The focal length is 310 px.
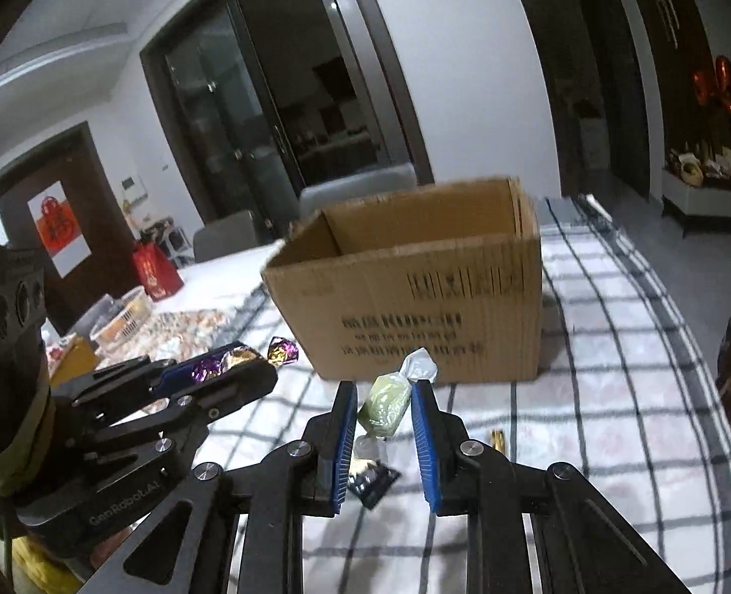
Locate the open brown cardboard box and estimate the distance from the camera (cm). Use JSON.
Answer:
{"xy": [419, 306], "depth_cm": 23.2}

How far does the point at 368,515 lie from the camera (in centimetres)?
20.3

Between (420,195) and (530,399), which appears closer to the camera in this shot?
(530,399)

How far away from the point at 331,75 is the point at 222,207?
2.272 meters

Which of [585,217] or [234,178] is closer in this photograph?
[585,217]

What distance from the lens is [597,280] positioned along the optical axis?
321 millimetres

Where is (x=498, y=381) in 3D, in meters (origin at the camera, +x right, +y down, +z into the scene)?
(0.122, 0.078, 0.262)

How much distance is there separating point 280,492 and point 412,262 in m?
0.172

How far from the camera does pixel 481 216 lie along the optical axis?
1.026 ft

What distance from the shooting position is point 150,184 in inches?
73.47

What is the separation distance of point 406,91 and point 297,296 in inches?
49.61

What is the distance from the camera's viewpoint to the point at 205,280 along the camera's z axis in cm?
85.0

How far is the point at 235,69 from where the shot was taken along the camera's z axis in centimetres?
131.8

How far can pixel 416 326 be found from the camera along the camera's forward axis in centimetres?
24.6

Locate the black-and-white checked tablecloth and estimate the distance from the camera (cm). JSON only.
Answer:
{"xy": [606, 362], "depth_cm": 22.9}

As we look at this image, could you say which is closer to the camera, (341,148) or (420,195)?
(420,195)

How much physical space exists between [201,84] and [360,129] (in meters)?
2.234

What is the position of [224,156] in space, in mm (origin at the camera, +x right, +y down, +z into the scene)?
(-918, -904, 1707)

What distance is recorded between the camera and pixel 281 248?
0.300 metres
